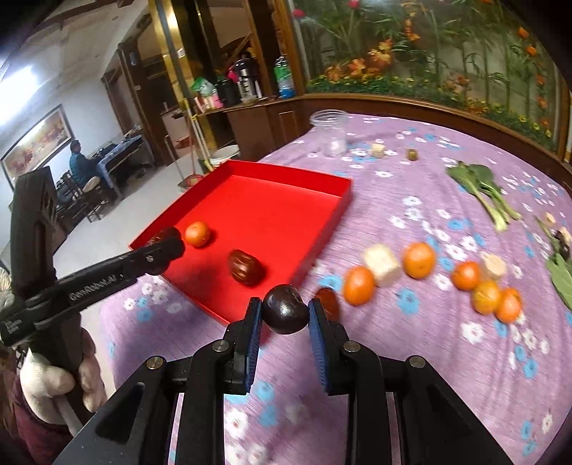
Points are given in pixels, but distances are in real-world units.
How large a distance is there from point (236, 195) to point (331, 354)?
0.316 m

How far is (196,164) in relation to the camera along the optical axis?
7.182 feet

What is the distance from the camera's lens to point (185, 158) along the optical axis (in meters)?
3.069

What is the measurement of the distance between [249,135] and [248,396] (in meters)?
1.714

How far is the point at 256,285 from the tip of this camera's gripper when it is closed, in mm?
101

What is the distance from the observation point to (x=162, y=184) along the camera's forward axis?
8.501ft

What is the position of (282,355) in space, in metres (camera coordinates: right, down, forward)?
(-0.001, 0.093, 0.173)

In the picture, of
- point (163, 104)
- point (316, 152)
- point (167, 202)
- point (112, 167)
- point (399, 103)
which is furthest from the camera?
point (163, 104)

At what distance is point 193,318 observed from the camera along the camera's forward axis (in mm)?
213

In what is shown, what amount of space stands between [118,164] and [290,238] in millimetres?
3644

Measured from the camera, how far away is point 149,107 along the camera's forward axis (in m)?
2.506

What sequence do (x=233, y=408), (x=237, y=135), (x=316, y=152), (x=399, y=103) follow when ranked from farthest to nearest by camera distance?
(x=237, y=135) > (x=399, y=103) > (x=316, y=152) > (x=233, y=408)

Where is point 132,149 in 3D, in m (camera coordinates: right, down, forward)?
(-2.440, -1.567, 2.678)

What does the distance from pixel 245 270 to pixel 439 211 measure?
27.0cm

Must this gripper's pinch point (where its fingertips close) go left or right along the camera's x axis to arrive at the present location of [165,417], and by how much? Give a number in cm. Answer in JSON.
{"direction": "left", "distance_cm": 3.6}

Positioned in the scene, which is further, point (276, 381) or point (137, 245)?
point (137, 245)

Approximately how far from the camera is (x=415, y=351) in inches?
5.75

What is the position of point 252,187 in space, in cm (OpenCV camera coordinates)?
(-5.0, -9.7, 35.3)

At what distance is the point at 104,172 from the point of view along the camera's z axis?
7.590 ft

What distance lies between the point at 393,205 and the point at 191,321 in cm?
29.5

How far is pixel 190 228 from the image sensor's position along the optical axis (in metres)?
0.268

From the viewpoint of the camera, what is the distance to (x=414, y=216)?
25.3 centimetres

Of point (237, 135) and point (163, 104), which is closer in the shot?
point (237, 135)

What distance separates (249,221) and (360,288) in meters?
0.180

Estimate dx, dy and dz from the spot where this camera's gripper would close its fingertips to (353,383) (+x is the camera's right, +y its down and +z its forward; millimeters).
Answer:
(22, 8, -71)

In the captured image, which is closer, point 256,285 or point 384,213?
point 256,285

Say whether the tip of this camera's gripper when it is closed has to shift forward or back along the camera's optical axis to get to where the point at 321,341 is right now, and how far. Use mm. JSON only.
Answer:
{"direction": "back", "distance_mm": 51}
